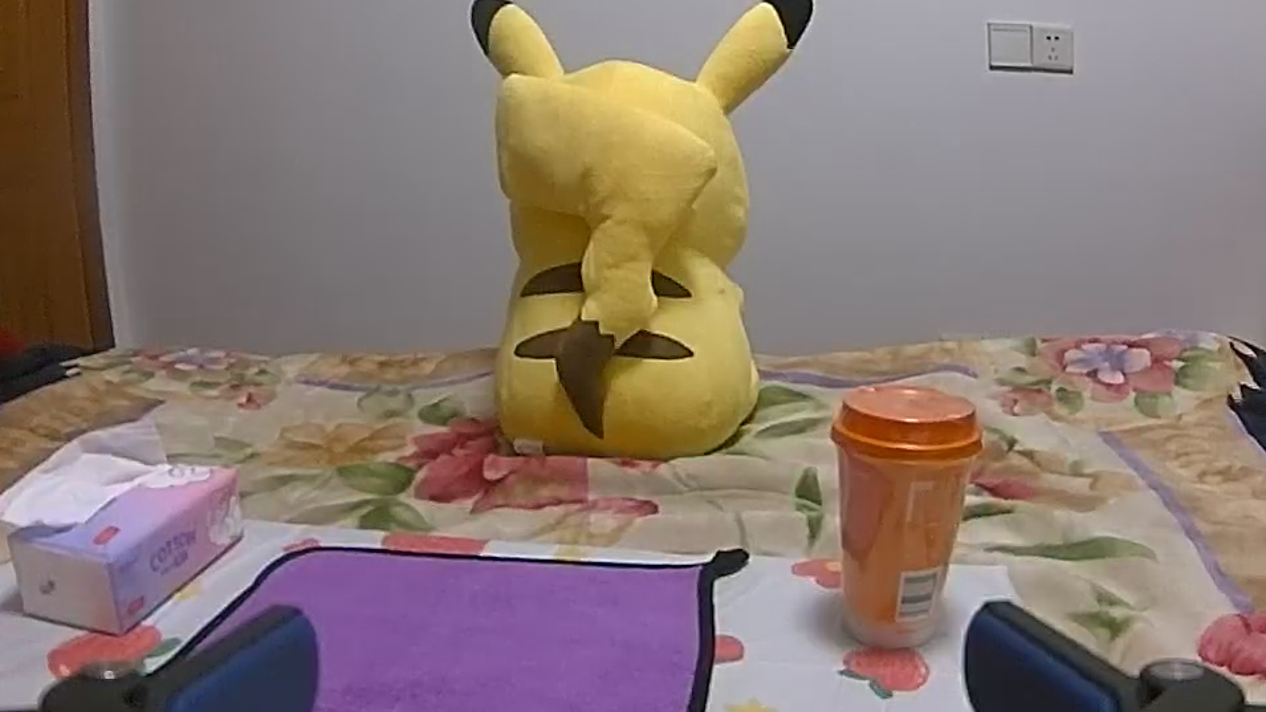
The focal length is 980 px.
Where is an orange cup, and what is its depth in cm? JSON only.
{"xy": [910, 442], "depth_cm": 48.5}
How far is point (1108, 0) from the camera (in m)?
1.618
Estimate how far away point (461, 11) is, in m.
1.773
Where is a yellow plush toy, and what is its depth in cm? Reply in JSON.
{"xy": [623, 173], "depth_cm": 79.2}
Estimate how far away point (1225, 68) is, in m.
1.609
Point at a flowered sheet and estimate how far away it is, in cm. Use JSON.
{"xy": [1131, 508], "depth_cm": 70.8}
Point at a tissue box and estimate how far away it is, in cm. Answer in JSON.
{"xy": [100, 574], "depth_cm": 50.5}
